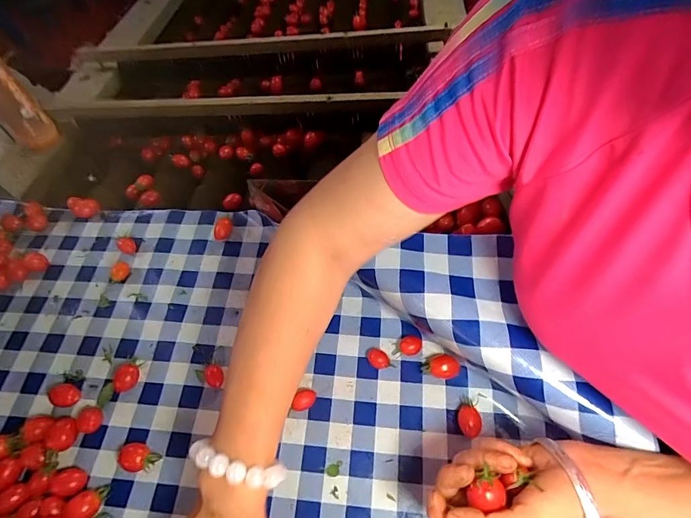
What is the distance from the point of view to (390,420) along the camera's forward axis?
42.0cm

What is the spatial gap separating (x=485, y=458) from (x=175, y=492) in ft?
1.019

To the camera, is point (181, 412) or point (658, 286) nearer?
point (658, 286)

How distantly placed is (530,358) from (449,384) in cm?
11.6

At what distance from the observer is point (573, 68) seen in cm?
17.7

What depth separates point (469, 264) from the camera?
0.397 m

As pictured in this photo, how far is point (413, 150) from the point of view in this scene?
9.53 inches

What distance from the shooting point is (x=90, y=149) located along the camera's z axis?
2.268ft

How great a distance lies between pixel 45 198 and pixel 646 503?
33.53 inches

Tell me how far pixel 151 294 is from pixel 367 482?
0.350 m

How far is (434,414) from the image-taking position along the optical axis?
0.419 m

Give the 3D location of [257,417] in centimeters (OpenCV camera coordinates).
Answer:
(-6.6, 11.9, 29.4)

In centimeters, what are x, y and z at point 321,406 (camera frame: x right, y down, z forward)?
(-2.6, 16.2, 43.1)

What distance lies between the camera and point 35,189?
64.6 centimetres

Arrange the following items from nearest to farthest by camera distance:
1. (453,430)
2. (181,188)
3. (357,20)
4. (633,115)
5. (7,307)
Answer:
(633,115)
(453,430)
(7,307)
(181,188)
(357,20)

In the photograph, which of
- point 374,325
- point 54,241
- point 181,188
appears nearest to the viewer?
point 374,325

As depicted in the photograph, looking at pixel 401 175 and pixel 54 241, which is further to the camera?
pixel 54 241

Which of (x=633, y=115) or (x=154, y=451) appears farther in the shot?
(x=154, y=451)

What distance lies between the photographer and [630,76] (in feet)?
0.556

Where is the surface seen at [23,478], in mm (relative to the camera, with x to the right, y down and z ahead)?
(-341, 232, 413)

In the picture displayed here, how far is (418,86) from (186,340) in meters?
0.397

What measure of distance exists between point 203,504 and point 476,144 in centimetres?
32.2

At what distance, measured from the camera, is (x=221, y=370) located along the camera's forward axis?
0.448 metres
